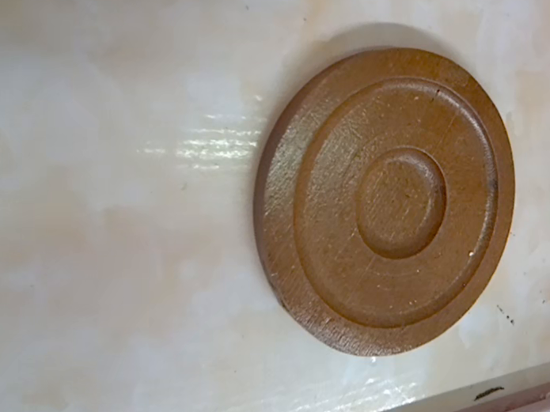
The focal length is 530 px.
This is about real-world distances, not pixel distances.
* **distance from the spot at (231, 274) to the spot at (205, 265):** 0.010 metres
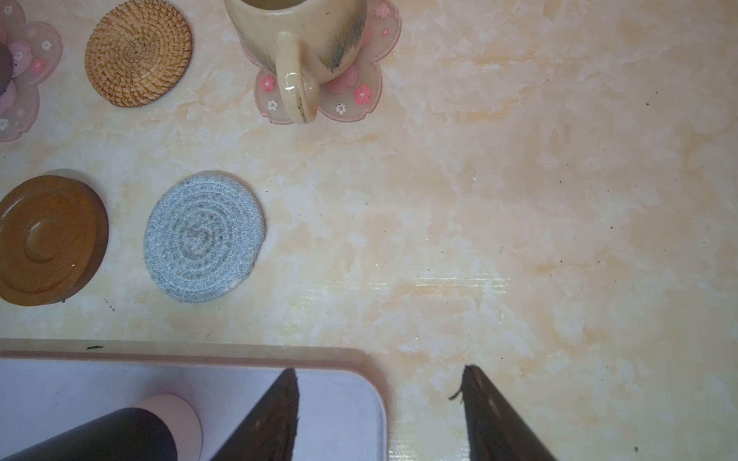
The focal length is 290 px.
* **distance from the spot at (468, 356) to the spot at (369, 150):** 0.180 metres
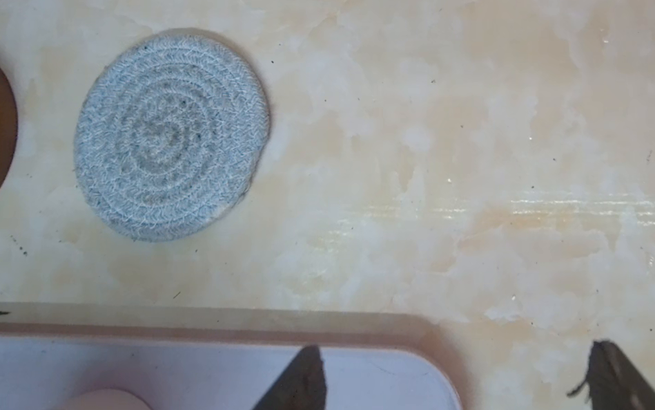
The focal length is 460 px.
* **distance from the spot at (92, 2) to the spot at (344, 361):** 0.240 metres
